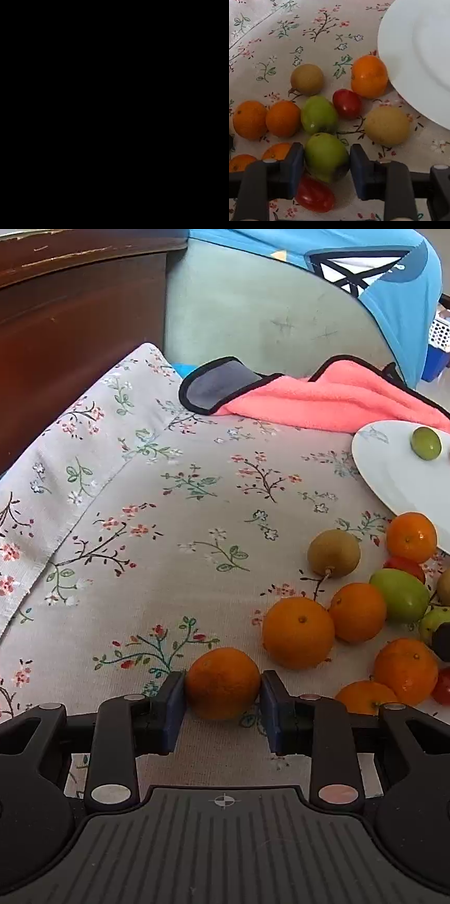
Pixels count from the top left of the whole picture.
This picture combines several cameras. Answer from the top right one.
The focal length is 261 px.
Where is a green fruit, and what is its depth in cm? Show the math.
Pixel: (327, 155)
Edges: (326, 133), (326, 182)
Size in the image = 182 - 133 = 49 px
Real size: about 2.7 cm
Distance = focal length * real size / size in the image = 261 * 2.7 / 49 = 14.4 cm
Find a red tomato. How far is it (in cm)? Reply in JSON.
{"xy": [316, 194], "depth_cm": 15.7}
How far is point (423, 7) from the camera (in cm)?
23.8
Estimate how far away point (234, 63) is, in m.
0.300
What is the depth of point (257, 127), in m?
0.207
